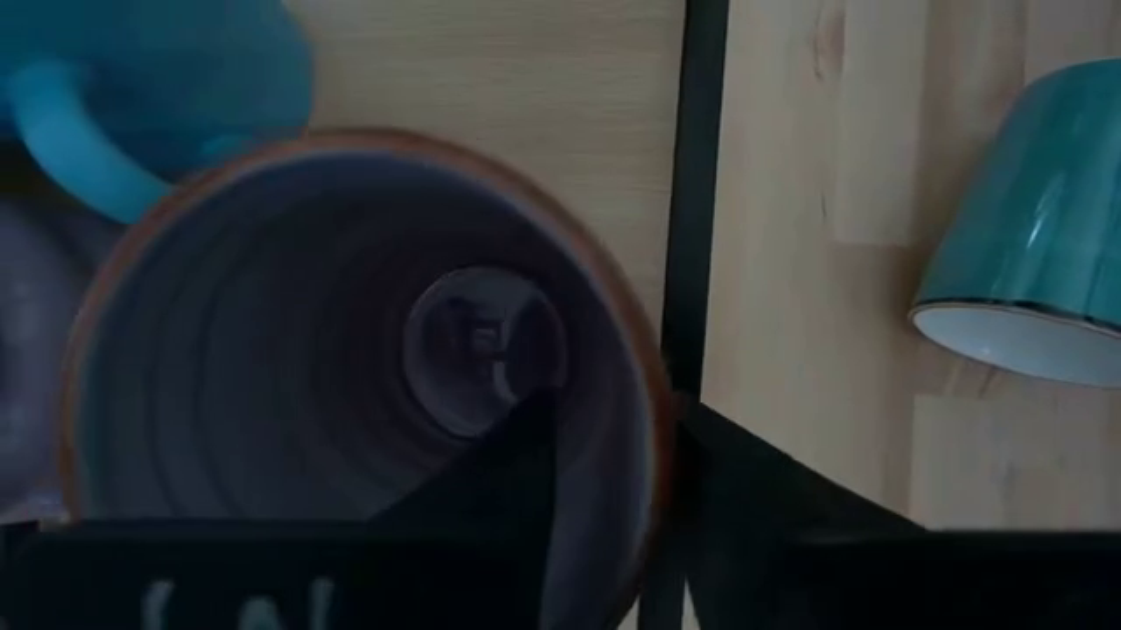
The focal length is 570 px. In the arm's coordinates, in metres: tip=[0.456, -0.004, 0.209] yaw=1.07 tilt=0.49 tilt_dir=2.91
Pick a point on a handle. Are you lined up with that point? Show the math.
Handle: at (72, 147)
Where the gripper would land: (639, 402)
Offset right in the image ≈ -0.101 m
Offset up in the image ≈ 0.052 m
Image right, in the arm's axes = (cos(yaw), sin(yaw)) = (cos(1.07), sin(1.07)) = (0.480, 0.877)
Image up, in the arm's axes = (-sin(yaw), cos(yaw)) = (-0.877, 0.480)
Move = offset right × image right + offset up × image up = -0.101 × (0.480, 0.877) + 0.052 × (-0.877, 0.480) = (-0.094, -0.064) m
New position = tip + move = (0.456, -0.004) + (-0.094, -0.064) = (0.362, -0.068) m
Distance to move = √((-0.094)² + (-0.064)²) = 0.114 m
Lined up (within 0.02 m)? 0.114 ≥ 0.02, so no
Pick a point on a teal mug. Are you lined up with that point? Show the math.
Teal mug: at (1018, 303)
Where the gripper would land: (639, 402)
Offset right in the image ≈ 0.149 m
Offset up in the image ≈ 0.040 m
Image right, in the arm's axes = (cos(yaw), sin(yaw)) = (cos(1.07), sin(1.07)) = (0.480, 0.877)
Image up, in the arm's axes = (-sin(yaw), cos(yaw)) = (-0.877, 0.480)
Move = offset right × image right + offset up × image up = 0.149 × (0.480, 0.877) + 0.040 × (-0.877, 0.480) = (0.036, 0.150) m
New position = tip + move = (0.456, -0.004) + (0.036, 0.150) = (0.492, 0.146) m
Distance to move = √(0.036² + 0.150²) = 0.154 m
Lined up (within 0.02 m)? 0.154 ≥ 0.02, so no
